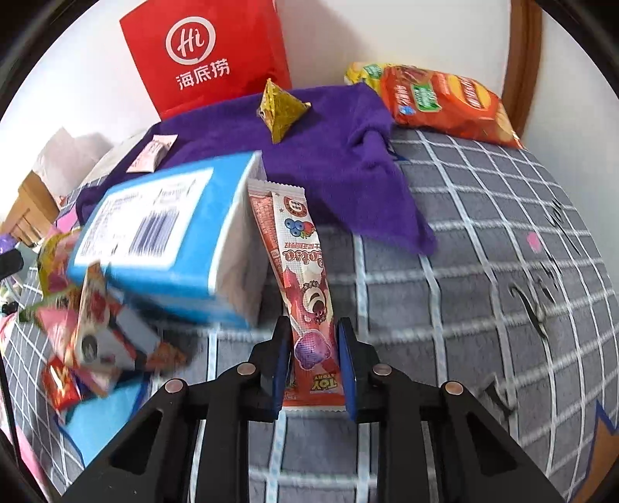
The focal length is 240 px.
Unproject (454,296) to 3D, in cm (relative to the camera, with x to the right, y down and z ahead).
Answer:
(8.2, 1.9, 12.1)

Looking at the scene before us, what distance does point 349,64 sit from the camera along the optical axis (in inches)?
12.52

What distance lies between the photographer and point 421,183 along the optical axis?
17.6 cm

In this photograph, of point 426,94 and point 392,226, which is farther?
point 426,94

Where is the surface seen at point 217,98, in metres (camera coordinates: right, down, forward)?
(-0.148, -0.254, 0.278)

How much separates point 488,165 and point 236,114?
1.052ft

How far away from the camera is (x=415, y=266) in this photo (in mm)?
136

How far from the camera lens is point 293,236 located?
106 mm

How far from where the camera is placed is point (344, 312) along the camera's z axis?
0.419 feet

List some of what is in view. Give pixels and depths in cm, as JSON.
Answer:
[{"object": "long red stick-shaped snack packet", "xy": [306, 271], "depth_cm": 10.2}, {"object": "blue box", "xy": [166, 236], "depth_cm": 9.6}]

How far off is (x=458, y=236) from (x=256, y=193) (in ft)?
0.437

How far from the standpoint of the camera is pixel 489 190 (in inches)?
6.59

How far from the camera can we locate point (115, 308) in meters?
0.095

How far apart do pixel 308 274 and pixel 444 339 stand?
82 millimetres

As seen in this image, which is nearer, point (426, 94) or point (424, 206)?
point (424, 206)

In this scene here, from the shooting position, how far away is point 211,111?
0.271 metres

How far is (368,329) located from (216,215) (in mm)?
94

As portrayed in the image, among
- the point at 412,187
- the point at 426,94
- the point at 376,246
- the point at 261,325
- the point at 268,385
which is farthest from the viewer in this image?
the point at 426,94
